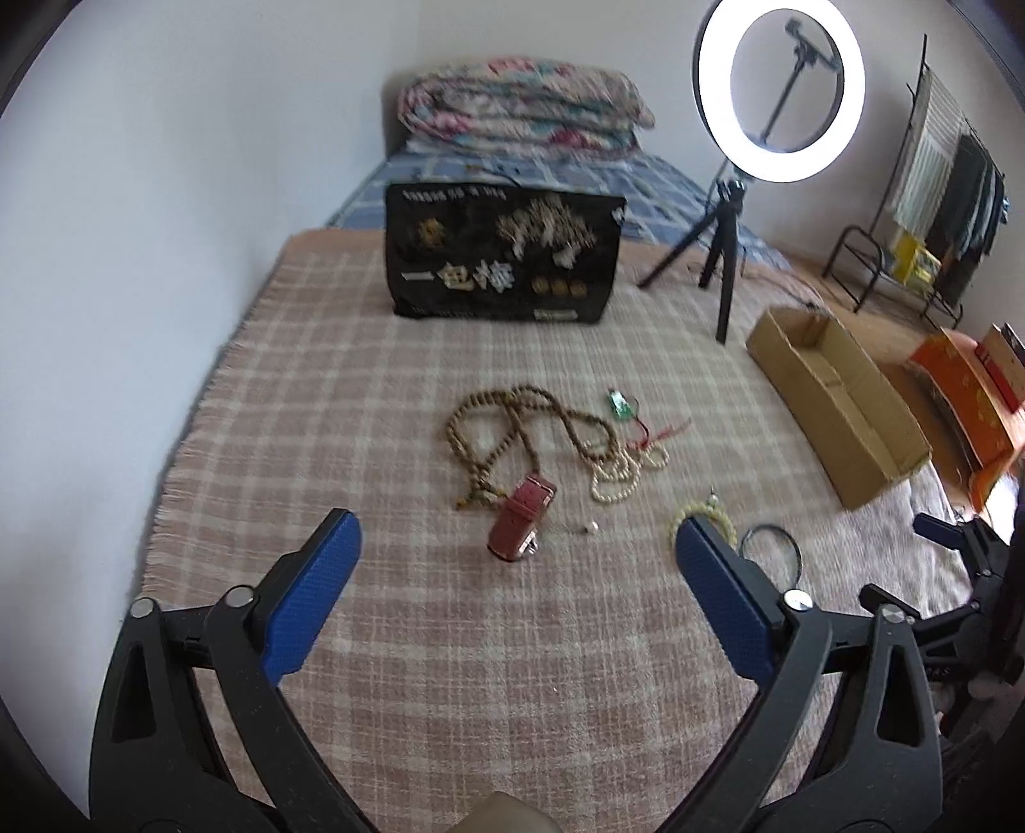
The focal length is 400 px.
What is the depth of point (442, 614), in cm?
22.2
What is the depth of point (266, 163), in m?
0.375
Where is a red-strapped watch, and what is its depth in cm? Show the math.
Location: (514, 533)
Edge pixels: (501, 510), (538, 523)
Apparent size = sqrt((538 - 501)^2 + (523 - 510)^2) = 39 px
Real size: about 2.3 cm
Depth = focal length * real size / apparent size = 400 * 2.3 / 39 = 23.6 cm
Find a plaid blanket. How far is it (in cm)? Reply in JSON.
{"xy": [571, 681], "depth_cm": 20.0}
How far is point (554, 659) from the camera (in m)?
0.209
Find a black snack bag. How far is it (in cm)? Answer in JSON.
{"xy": [467, 250], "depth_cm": 36.9}
